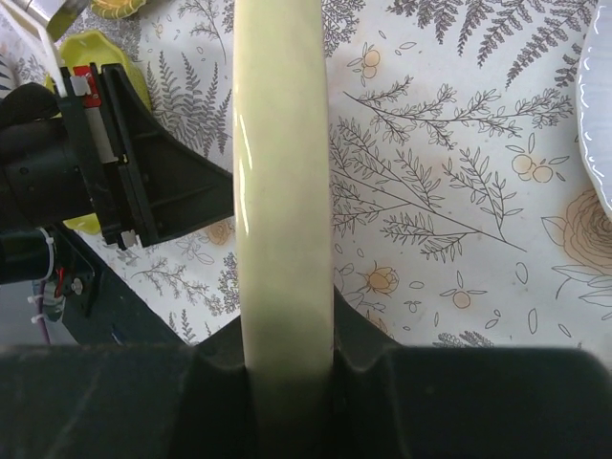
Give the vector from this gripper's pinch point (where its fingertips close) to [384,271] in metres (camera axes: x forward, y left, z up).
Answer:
(0.080, -0.049, -0.004)

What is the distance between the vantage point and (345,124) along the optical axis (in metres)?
0.236

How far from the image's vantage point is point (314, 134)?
0.065m

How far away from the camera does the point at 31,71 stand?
1.541ft

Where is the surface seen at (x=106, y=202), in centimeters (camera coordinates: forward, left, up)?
(19.5, 10.4, 1.6)

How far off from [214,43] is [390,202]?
0.192 m

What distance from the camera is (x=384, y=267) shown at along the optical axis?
0.229m

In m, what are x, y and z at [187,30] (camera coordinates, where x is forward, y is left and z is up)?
(0.309, 0.098, 0.169)

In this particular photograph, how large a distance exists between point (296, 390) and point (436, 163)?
0.561ft

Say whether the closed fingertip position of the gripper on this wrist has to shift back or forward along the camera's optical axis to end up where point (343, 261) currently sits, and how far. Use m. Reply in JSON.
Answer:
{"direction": "forward", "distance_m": 0.095}

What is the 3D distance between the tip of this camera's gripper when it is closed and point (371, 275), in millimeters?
95

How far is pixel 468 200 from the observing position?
0.200m

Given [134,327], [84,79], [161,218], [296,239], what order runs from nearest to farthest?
[296,239]
[84,79]
[161,218]
[134,327]

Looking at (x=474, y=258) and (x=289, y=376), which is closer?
(x=289, y=376)

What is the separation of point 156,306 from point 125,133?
0.209 meters

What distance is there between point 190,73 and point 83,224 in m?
0.195

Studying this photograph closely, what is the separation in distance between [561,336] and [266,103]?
0.189 m

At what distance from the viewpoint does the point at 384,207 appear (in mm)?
226

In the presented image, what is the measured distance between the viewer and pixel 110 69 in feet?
0.615

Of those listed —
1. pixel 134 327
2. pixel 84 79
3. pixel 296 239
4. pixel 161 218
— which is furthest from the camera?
pixel 134 327

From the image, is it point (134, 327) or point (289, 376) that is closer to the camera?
point (289, 376)

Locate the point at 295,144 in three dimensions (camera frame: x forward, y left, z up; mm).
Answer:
(65, 2, 15)

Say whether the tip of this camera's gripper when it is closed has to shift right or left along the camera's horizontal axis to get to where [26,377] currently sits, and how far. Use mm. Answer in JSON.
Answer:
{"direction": "left", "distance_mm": 23}

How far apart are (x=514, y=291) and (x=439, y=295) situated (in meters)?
0.038

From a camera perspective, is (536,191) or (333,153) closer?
(536,191)

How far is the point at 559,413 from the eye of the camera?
31 mm

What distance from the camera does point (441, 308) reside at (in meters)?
0.212
